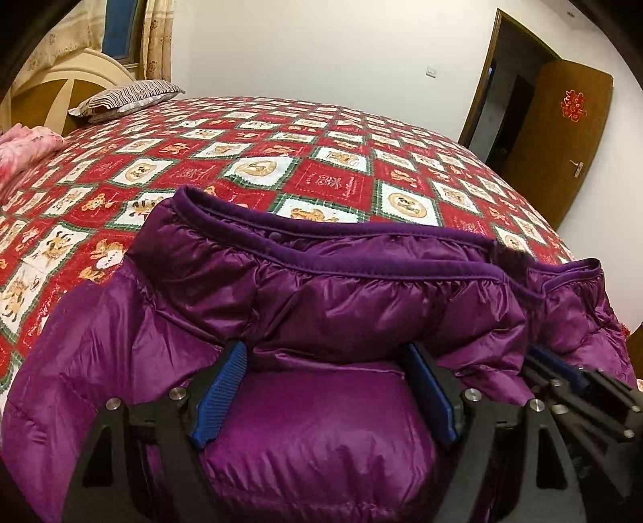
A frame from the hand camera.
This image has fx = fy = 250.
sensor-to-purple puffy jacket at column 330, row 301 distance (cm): 9.5
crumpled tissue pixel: no crumpled tissue in this image
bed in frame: YES
